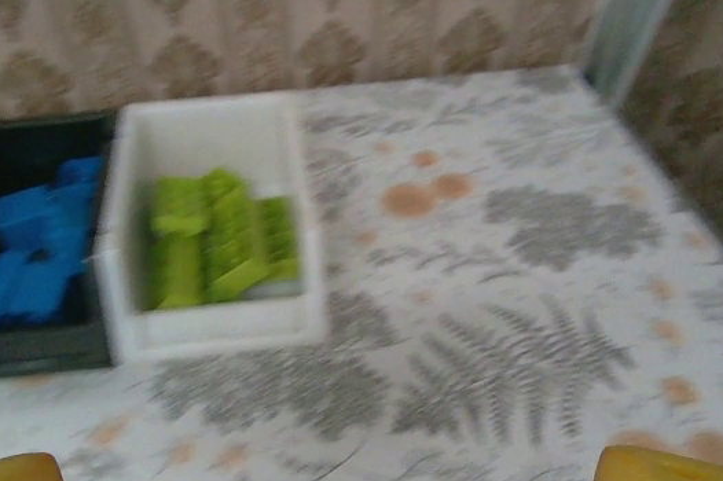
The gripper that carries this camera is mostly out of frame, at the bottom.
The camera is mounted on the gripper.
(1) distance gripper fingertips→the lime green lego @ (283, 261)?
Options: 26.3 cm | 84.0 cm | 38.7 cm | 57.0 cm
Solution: 26.3 cm
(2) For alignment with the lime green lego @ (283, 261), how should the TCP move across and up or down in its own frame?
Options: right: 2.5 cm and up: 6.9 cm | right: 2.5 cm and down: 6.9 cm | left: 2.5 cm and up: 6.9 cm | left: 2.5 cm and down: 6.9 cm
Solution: left: 2.5 cm and down: 6.9 cm
